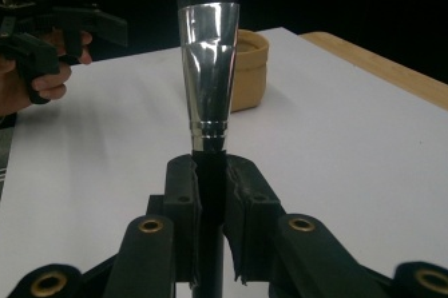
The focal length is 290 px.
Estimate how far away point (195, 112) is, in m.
0.082
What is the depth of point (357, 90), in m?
0.390
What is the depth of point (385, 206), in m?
0.247
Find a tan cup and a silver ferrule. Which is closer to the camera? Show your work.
Tan cup: at (249, 87), depth ≈ 34.3 cm
Silver ferrule: at (209, 19), depth ≈ 8.0 cm
Depths: 8.0 < 34.3
Closer to the camera: silver ferrule
